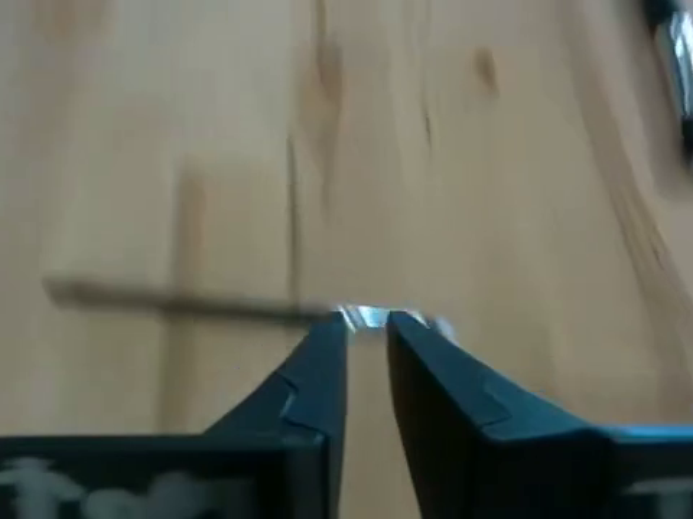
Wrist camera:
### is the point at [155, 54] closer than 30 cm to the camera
yes

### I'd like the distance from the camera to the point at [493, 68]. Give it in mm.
Approximately 203 mm.

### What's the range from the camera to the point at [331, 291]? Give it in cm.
It's about 16.8 cm away.

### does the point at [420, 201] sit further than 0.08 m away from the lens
yes

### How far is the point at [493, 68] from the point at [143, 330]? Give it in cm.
Straight line: 17.7 cm.

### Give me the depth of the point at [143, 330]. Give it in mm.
Estimated at 164 mm.

